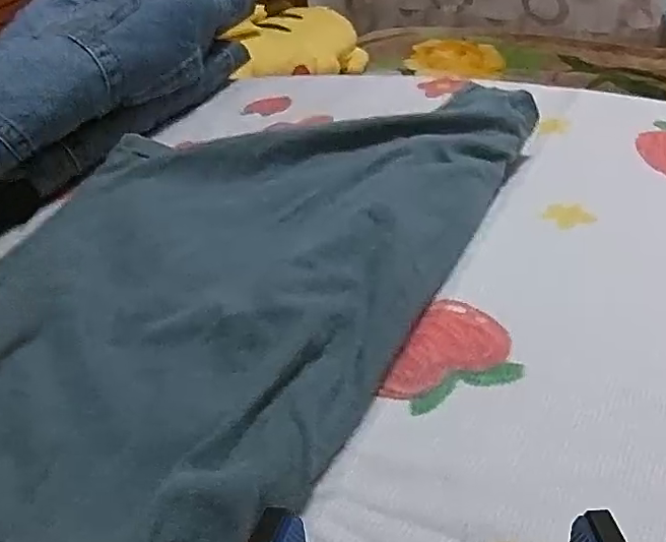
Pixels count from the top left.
[request] Give me the range from the camera to the yellow plush toy at [298, 38]. Give it in cm. Round it.
[reply] 114
[request] Give me the range from the camera to the spot at pixel [458, 35]. Give it in cm. Round it.
[reply] 138
[request] Give me the range from the camera to the spot at pixel [138, 275]. Give it in cm. Round it.
[reply] 23
[request] Give me the range from the camera to the spot at pixel [647, 370]. Give it in cm. Round it.
[reply] 16
[request] Give me the range from the camera to the spot at pixel [87, 42]. Give it in cm. Round it.
[reply] 35
[request] Give me the range from the camera to the spot at pixel [324, 155]. Give it in cm. Round it.
[reply] 28
[request] checking depth order, the spot at pixel [97, 519] or the spot at pixel [654, 326] nearer the camera?
[reply] spot at pixel [97, 519]
